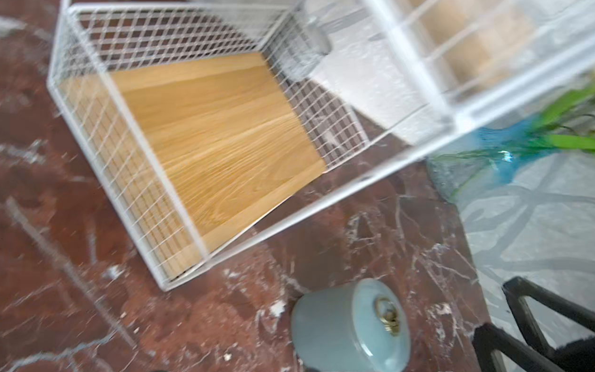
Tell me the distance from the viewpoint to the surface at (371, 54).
The surface at (371, 54) sits about 605 millimetres away.

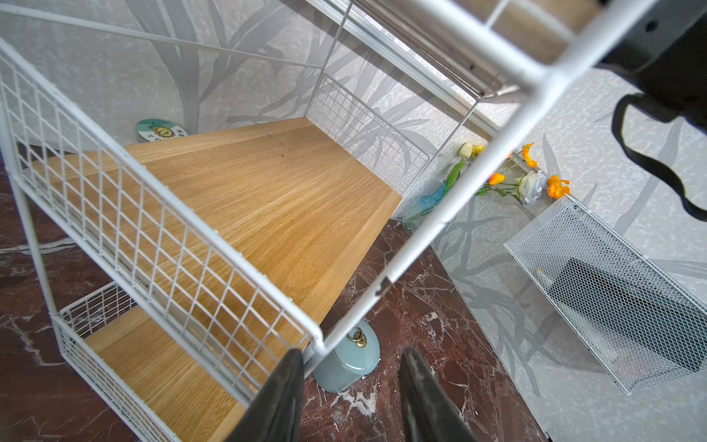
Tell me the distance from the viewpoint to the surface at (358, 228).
The surface at (358, 228) sits about 265 millimetres away.

